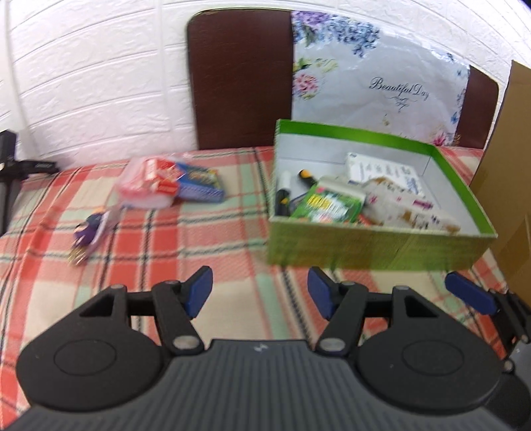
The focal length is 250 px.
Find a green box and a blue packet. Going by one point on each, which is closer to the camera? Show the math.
Green box: at (375, 245), depth: about 20.9 cm
Blue packet: at (202, 186), depth: about 29.5 cm
Depths: 20.9 < 29.5
Closer to the camera: green box
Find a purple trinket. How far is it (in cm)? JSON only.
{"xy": [90, 232], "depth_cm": 24.9}
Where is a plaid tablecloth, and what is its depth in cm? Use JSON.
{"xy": [199, 239], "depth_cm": 26.9}
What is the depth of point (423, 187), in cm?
35.1
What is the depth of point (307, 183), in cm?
33.1
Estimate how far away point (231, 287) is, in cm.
22.5
